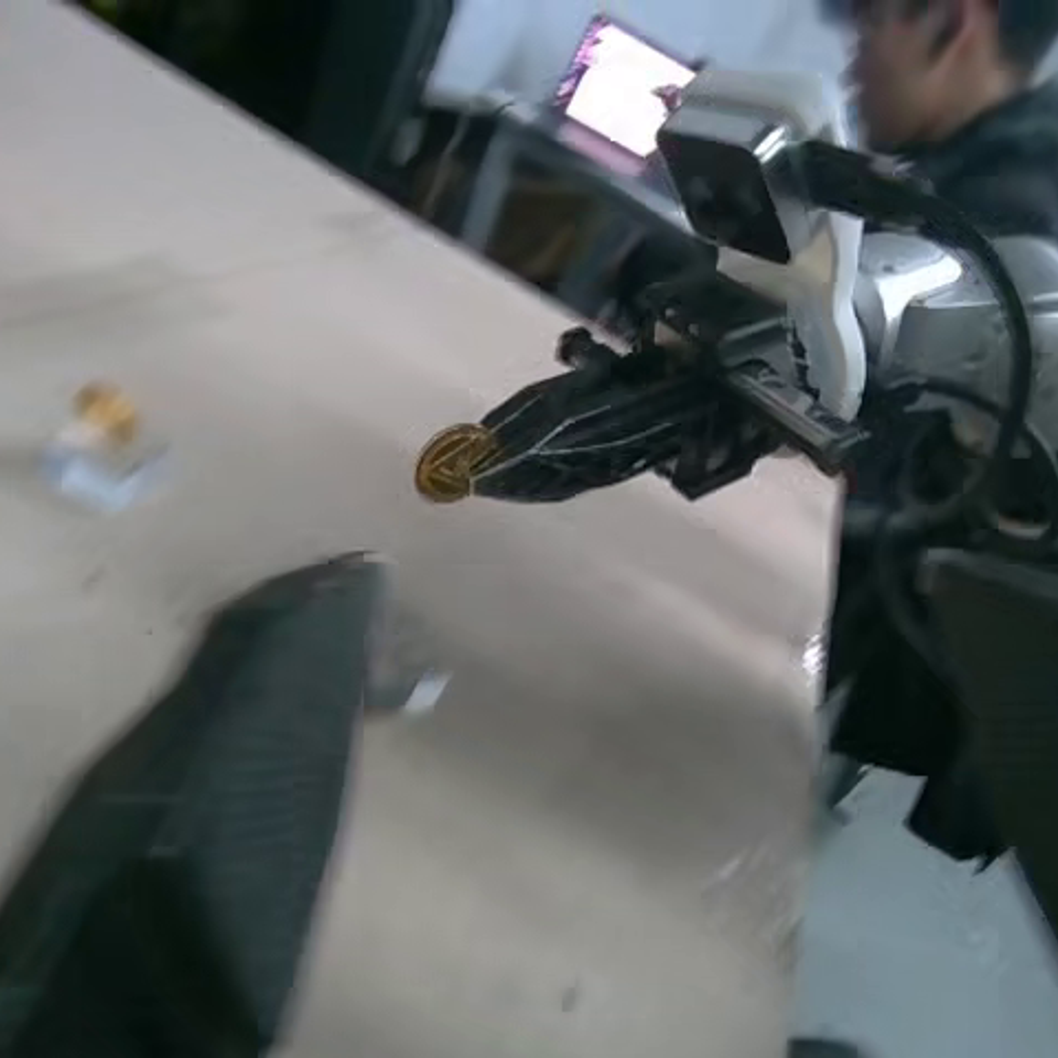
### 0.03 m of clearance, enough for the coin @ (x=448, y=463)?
yes

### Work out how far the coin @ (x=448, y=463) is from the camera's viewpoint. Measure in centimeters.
~27.6 cm

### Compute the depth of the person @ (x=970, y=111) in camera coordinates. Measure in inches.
~36.4 in

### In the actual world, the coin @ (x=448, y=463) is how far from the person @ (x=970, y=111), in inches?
~35.9 in

